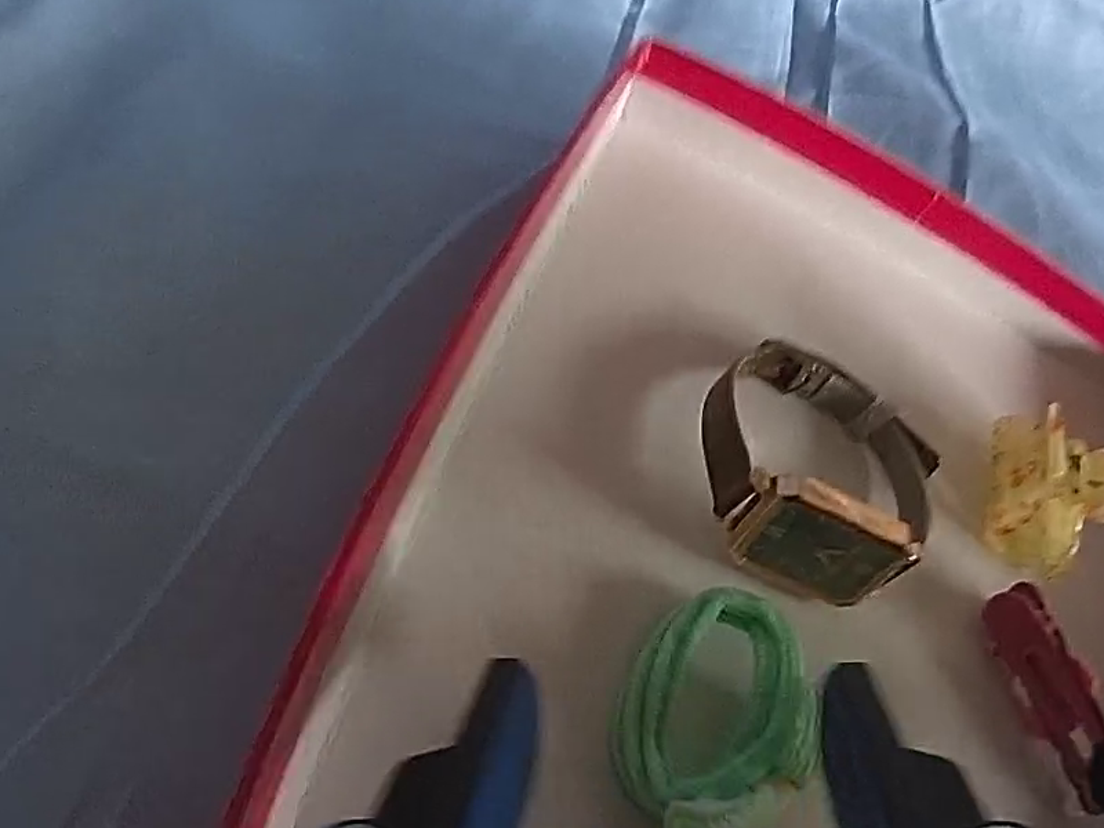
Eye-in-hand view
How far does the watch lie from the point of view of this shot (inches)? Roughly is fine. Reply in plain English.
About 6 in.

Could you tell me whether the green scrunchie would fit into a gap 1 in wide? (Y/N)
N

